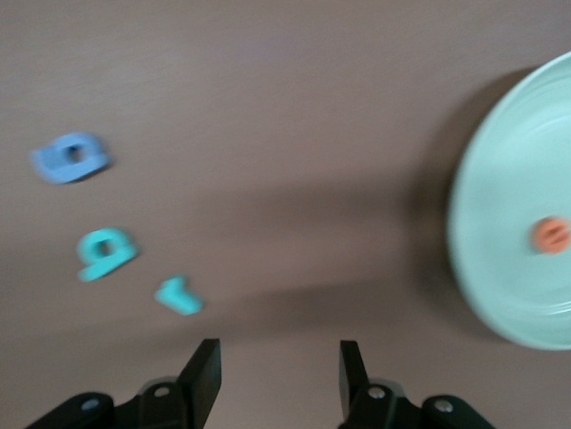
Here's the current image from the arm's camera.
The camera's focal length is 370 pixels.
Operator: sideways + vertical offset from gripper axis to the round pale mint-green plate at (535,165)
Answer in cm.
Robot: right: 16.4, up: 9.0
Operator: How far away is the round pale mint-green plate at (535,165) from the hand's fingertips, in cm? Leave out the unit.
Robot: 20.7
